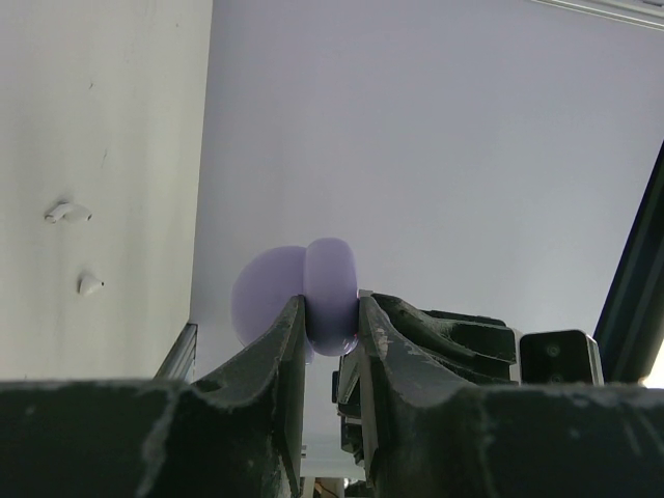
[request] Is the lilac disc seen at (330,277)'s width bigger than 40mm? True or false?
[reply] False.
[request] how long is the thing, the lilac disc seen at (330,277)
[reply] Around 4cm.
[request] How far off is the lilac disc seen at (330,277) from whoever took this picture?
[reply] Around 14cm.
